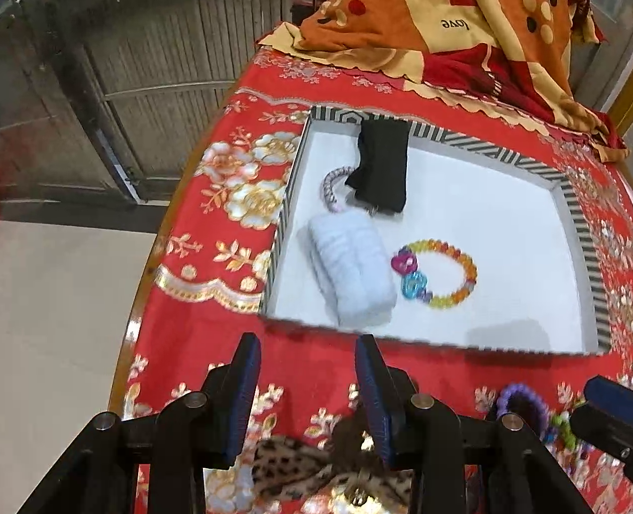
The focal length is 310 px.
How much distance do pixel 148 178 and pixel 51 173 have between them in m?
0.563

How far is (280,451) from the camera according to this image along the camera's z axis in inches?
6.36

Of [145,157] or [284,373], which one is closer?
[284,373]

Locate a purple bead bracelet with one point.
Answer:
(518, 393)

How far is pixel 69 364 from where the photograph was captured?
91.2 cm

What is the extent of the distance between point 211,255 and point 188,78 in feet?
2.505

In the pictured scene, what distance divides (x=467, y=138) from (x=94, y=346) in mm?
1333

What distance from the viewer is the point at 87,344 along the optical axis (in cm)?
96.2

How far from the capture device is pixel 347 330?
0.221 meters

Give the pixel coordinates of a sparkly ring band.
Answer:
(330,188)

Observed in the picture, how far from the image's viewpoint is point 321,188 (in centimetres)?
28.6

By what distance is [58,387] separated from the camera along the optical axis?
85.7 cm

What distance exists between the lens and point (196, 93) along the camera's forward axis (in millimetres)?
781

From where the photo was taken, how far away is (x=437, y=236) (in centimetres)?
26.8

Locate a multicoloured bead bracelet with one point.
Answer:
(460, 255)

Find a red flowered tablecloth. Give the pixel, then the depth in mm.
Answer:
(220, 253), 248 mm

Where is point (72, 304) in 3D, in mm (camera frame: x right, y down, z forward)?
(-1054, 196, 1024)

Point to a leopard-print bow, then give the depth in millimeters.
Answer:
(304, 468), 154 millimeters

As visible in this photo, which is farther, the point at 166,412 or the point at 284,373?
the point at 284,373

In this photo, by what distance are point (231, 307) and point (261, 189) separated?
0.117 m

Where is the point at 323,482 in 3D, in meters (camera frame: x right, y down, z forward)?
(0.005, 0.132, 0.146)
